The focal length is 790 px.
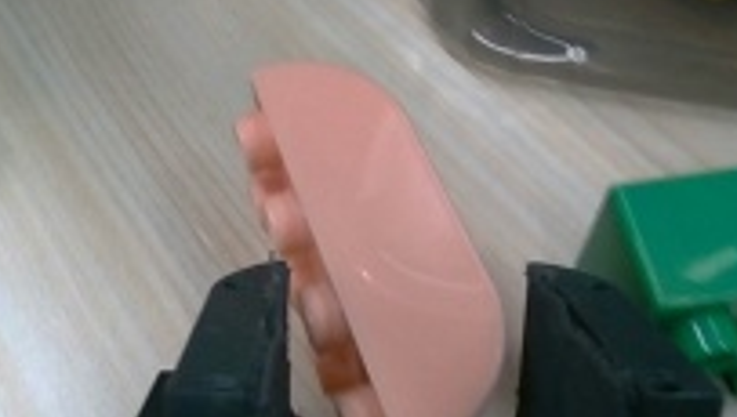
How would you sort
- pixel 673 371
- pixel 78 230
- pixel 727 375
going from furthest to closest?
1. pixel 78 230
2. pixel 727 375
3. pixel 673 371

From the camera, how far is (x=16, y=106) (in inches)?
6.35

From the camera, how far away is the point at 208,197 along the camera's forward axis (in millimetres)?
147

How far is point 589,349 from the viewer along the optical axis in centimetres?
7.7

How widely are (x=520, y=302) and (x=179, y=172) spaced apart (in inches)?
2.72

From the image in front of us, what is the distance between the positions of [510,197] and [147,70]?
79 millimetres

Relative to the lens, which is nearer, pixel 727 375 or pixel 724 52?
pixel 727 375

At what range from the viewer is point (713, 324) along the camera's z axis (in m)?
0.10

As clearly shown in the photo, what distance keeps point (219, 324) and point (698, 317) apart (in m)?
0.06

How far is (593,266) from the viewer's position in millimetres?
102

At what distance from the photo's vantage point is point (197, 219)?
145mm

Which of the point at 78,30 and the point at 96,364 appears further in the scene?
the point at 78,30

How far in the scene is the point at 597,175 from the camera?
0.15m

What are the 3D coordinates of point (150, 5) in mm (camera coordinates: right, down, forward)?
(-48, -45, 177)

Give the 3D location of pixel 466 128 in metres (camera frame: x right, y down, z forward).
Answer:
(0.019, -0.015, 0.155)

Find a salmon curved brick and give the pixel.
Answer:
(390, 223)

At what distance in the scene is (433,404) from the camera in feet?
0.28

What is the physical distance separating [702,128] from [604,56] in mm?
25
